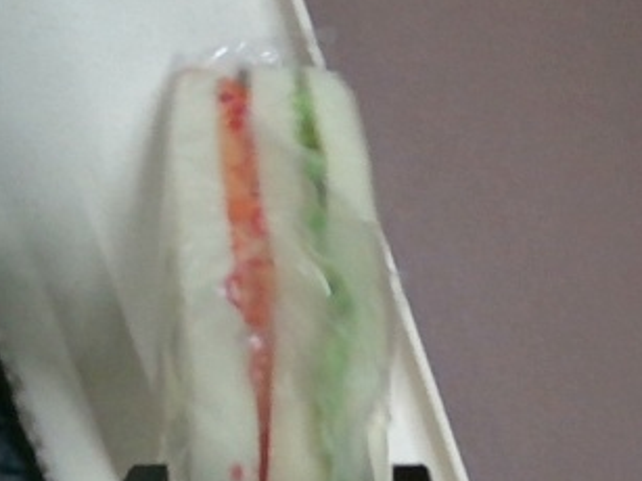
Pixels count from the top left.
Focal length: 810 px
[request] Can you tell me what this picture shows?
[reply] A slightly blurry close-up shows a sandwich with red and green fillings in clear wrapping, lying on a pale surface beside a brownish-purple area.
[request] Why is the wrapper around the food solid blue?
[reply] It isn't blue; it's clear.
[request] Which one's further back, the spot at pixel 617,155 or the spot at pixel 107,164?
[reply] the spot at pixel 617,155
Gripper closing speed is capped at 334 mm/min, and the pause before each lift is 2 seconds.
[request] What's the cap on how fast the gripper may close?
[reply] The gripper's closing speed is capped at 334 mm/min.
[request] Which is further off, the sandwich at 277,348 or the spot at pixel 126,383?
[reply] I'd go with the spot at pixel 126,383.
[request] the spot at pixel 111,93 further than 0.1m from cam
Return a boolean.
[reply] true
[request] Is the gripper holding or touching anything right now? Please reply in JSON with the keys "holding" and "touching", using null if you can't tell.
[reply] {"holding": null, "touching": null}
